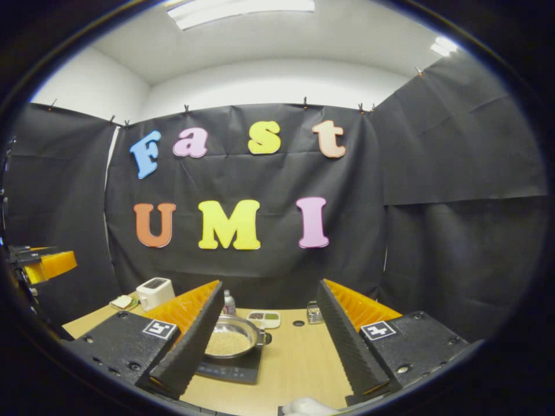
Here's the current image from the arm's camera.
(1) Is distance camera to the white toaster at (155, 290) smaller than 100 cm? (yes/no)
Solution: Yes
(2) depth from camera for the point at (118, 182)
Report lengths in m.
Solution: 0.950
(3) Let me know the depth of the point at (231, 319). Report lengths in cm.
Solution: 55.2
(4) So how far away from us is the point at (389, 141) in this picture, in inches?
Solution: 34.2
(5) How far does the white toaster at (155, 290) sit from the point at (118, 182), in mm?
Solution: 911
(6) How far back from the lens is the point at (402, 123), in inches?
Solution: 28.9
